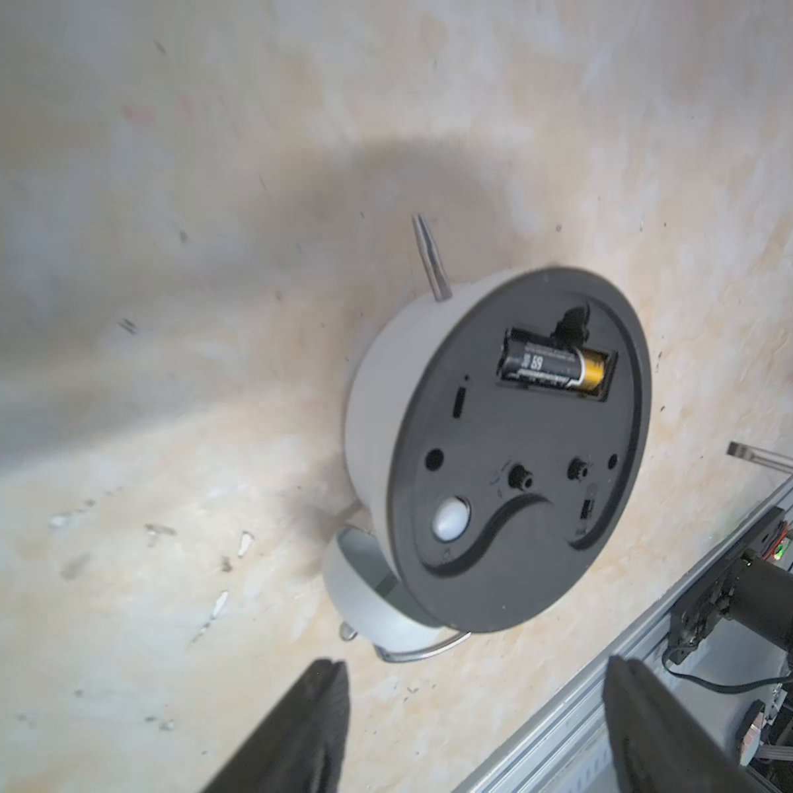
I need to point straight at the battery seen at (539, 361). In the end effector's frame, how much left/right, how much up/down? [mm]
Right 23 mm / up 43 mm.
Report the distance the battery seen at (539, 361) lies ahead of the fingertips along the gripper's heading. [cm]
Approx. 6.0 cm.
